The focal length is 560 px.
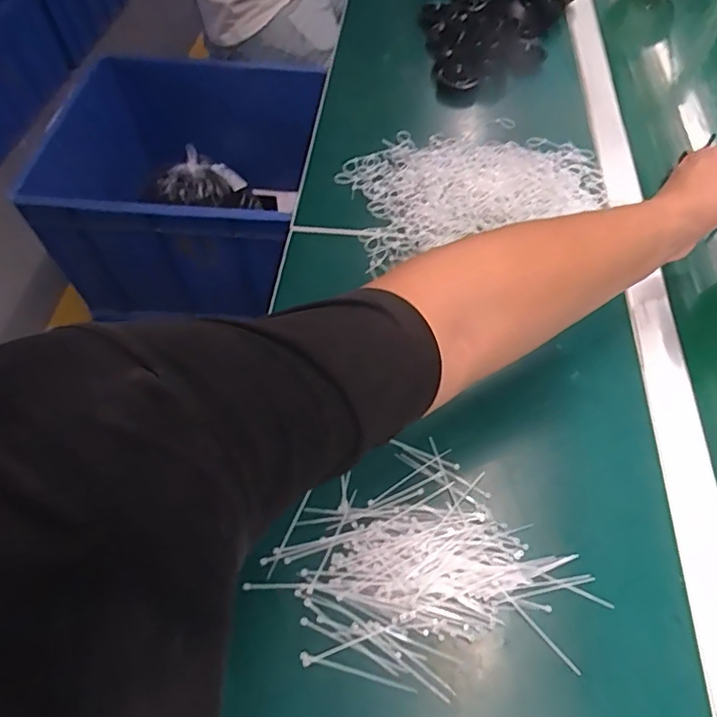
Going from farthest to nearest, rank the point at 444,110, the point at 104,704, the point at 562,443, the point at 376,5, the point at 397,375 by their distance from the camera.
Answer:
the point at 376,5, the point at 444,110, the point at 562,443, the point at 397,375, the point at 104,704

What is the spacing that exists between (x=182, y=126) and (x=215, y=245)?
41.0cm

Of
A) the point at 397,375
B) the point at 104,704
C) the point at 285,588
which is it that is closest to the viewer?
the point at 104,704

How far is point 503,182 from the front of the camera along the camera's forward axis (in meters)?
0.602

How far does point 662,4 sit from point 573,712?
3.566 feet

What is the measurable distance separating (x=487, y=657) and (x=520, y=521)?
0.319ft

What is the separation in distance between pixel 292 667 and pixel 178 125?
1.114m

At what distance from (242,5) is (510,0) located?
0.641m

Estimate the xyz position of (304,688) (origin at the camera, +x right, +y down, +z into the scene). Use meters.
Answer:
(-0.033, 0.215, 0.369)

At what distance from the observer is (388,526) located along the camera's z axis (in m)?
0.420

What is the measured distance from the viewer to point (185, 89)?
3.723ft

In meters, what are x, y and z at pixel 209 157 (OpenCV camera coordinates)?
(-0.324, -0.447, 1.265)

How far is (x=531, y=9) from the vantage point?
2.589 feet

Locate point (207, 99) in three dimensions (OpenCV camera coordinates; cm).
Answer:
(-30.2, -52.8, 116.3)

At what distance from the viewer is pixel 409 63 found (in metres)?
0.781

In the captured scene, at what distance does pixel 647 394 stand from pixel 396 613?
288mm

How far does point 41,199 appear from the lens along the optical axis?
890 millimetres

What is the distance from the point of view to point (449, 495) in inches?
17.03

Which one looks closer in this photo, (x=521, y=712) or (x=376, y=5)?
(x=521, y=712)

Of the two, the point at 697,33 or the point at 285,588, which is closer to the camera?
the point at 285,588

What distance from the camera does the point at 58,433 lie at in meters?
0.183

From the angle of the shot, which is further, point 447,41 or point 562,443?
point 447,41

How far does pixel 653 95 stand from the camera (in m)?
1.017
